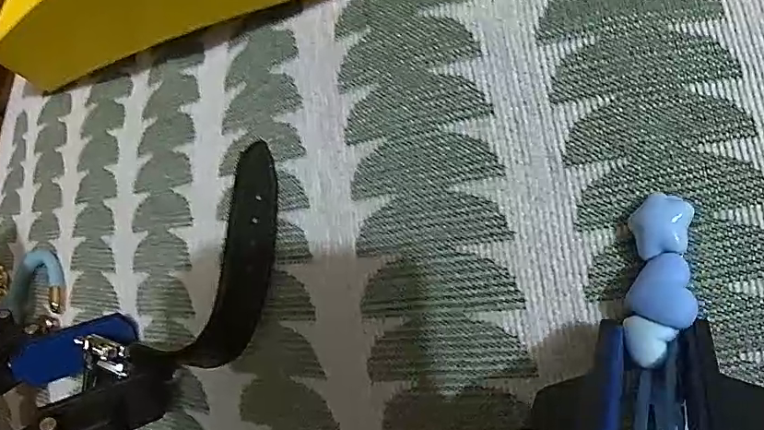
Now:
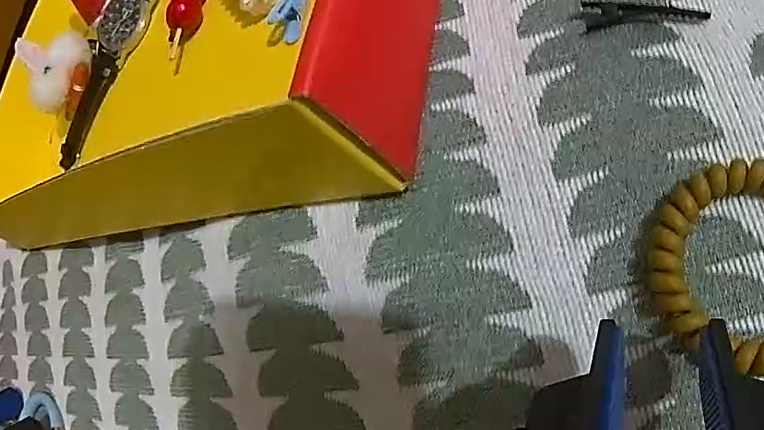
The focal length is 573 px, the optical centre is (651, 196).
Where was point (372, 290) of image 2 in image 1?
[544, 53]
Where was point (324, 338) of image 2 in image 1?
[465, 114]
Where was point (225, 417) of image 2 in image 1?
[292, 235]
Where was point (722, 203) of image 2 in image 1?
out of view
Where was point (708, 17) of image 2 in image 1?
out of view
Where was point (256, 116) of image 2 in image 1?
out of view
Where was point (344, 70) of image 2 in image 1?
out of view
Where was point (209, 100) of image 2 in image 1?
out of view
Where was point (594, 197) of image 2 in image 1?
out of view
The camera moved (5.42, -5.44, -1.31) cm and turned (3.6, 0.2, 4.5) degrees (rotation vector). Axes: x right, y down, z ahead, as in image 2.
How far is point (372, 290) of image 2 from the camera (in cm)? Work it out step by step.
Match in image 1: (544, 53)
Lens distortion: too large to triangulate
Depth ≈ 15.9 cm
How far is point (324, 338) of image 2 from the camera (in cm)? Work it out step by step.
Match in image 1: (465, 114)
Lens distortion: too large to triangulate
Depth ≈ 16.0 cm
